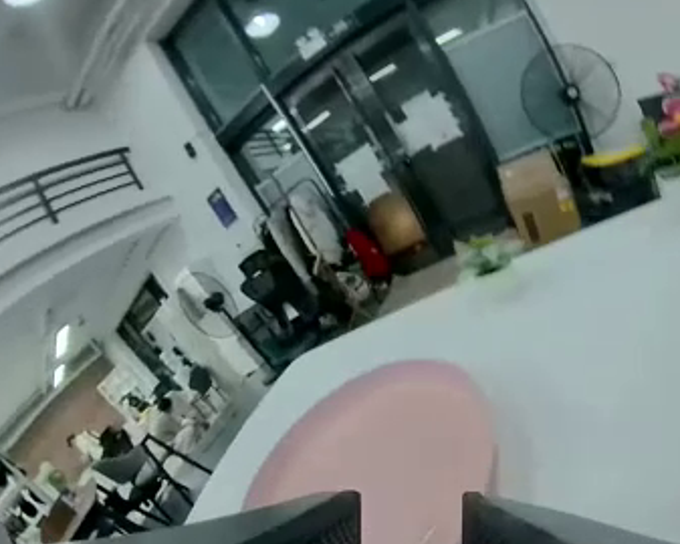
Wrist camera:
From the viewpoint of this photo, the surface at <289, 355> is 13.1 feet away.
From the viewpoint of this photo, the surface at <503, 299> is 1.2 feet away.
From the viewpoint of this photo, the surface at <523, 172> is 8.3 feet away.
From the viewpoint of this photo, the surface at <241, 196> is 13.7 feet away.
From the viewpoint of this photo, the surface at <255, 166> is 14.2 feet away.
From the viewpoint of this photo, the surface at <539, 214> is 7.2 feet away.
The vector from the surface at <539, 214> to the surface at <241, 196> has a length of 11.6 feet.
